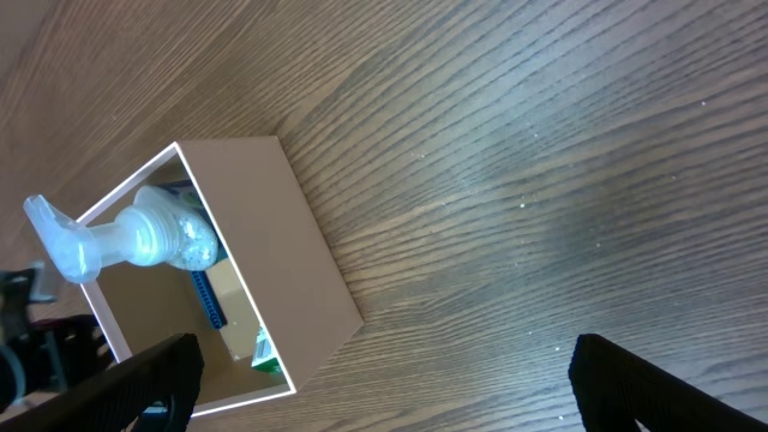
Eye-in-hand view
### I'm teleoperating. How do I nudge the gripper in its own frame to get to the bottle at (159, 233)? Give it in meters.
left by 0.147 m; down by 0.046 m; forward by 0.154 m

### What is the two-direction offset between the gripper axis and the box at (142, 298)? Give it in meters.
left by 0.234 m; down by 0.160 m

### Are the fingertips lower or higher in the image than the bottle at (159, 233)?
lower

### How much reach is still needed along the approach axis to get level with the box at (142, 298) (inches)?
9.3 in

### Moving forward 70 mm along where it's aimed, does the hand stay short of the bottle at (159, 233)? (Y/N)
Y

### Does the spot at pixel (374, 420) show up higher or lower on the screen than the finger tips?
lower

